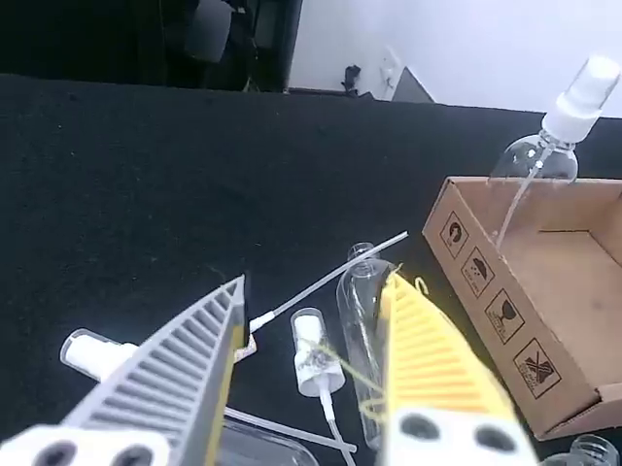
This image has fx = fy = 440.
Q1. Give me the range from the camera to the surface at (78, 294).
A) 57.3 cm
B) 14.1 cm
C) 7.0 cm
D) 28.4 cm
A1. D

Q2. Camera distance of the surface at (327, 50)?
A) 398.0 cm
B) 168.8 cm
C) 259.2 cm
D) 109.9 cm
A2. B

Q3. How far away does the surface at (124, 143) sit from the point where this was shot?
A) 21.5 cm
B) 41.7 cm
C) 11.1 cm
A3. B

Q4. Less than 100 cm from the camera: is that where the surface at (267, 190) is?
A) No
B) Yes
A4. B

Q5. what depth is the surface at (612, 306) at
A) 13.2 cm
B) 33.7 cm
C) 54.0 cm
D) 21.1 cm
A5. B

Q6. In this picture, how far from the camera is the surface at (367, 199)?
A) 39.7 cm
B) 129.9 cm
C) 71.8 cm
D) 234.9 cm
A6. A

